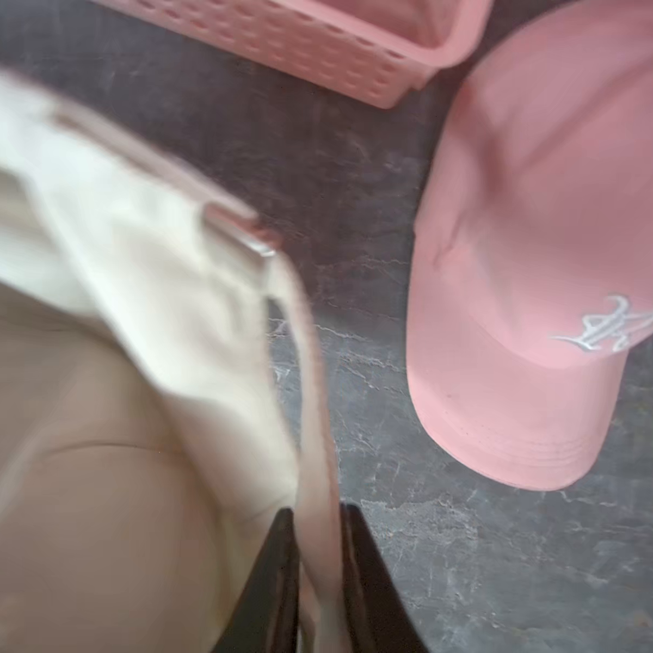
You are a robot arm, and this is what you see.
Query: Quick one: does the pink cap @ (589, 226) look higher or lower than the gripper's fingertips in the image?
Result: higher
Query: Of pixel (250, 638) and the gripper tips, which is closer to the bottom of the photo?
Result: pixel (250, 638)
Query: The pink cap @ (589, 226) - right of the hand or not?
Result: yes
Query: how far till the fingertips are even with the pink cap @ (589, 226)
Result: 10 centimeters
